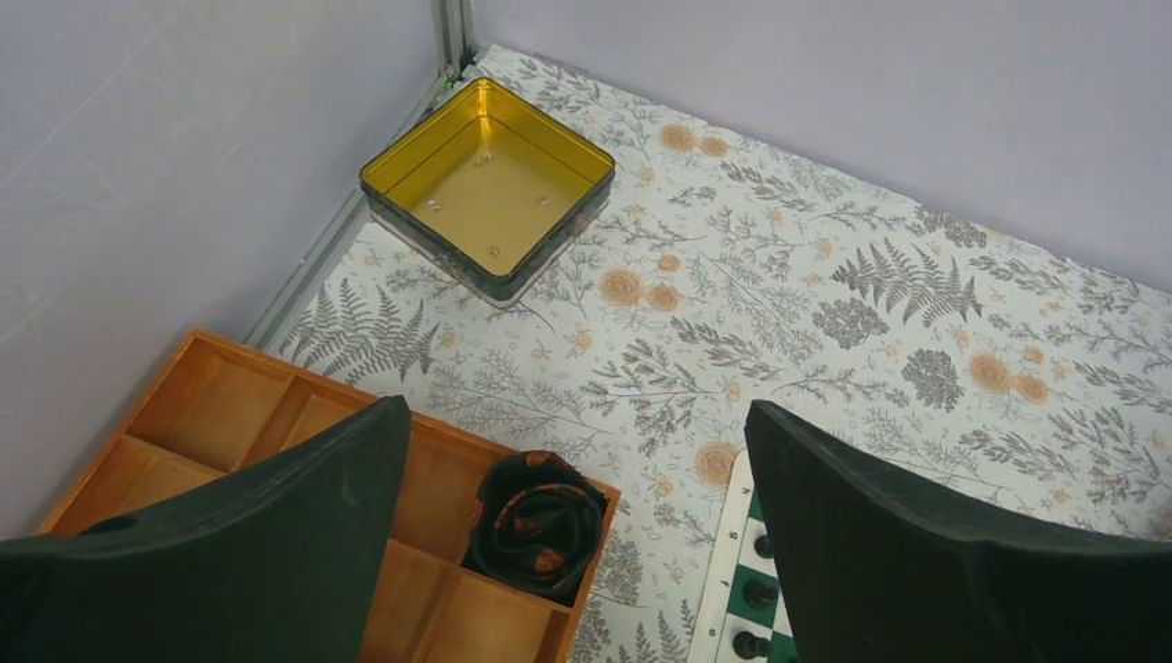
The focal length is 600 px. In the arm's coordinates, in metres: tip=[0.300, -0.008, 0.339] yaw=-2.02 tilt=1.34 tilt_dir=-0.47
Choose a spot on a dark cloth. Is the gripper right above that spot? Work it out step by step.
Dark cloth: at (539, 510)
Where the gripper would land: (541, 551)
Gap right in the image: about -0.003 m
Gap up in the image: about 0.026 m
Image right, in the arm's axes = (cos(yaw), sin(yaw)) = (cos(-2.02), sin(-2.02)) = (-0.434, -0.901)
Image up, in the arm's axes = (-sin(yaw), cos(yaw)) = (0.901, -0.434)
Move = gap right * image right + gap up * image up = -0.003 * (-0.434, -0.901) + 0.026 * (0.901, -0.434) = (0.025, -0.009) m
Target = tip + move = (0.300, -0.008) + (0.025, -0.009) = (0.325, -0.017) m
Length of the move = sqrt(0.025^2 + (-0.009)^2) = 0.027 m
Lined up (within 0.02 m)? 0.027 >= 0.02, so no
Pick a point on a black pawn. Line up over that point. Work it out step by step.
Black pawn: at (759, 593)
Where the gripper would land: (541, 551)
Gap right in the image: about 0.167 m
Gap up in the image: about -0.022 m
Image right, in the arm's axes = (cos(yaw), sin(yaw)) = (cos(-2.02), sin(-2.02)) = (-0.434, -0.901)
Image up, in the arm's axes = (-sin(yaw), cos(yaw)) = (0.901, -0.434)
Move = gap right * image right + gap up * image up = 0.167 * (-0.434, -0.901) + (-0.022) * (0.901, -0.434) = (-0.092, -0.141) m
Target = tip + move = (0.300, -0.008) + (-0.092, -0.141) = (0.208, -0.149) m
Length of the move = sqrt((-0.092)^2 + (-0.141)^2) = 0.168 m
Lined up to begin with (within 0.02 m)? 0.168 >= 0.02, so no
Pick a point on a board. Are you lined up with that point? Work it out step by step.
Board: at (726, 615)
Where the gripper would land: (541, 551)
Gap right in the image: about 0.140 m
Gap up in the image: about -0.038 m
Image right, in the arm's axes = (cos(yaw), sin(yaw)) = (cos(-2.02), sin(-2.02)) = (-0.434, -0.901)
Image up, in the arm's axes = (-sin(yaw), cos(yaw)) = (0.901, -0.434)
Move = gap right * image right + gap up * image up = 0.140 * (-0.434, -0.901) + (-0.038) * (0.901, -0.434) = (-0.095, -0.110) m
Target = tip + move = (0.300, -0.008) + (-0.095, -0.110) = (0.205, -0.118) m
Length of the move = sqrt((-0.095)^2 + (-0.110)^2) = 0.145 m
Lined up (within 0.02 m)? 0.145 >= 0.02, so no
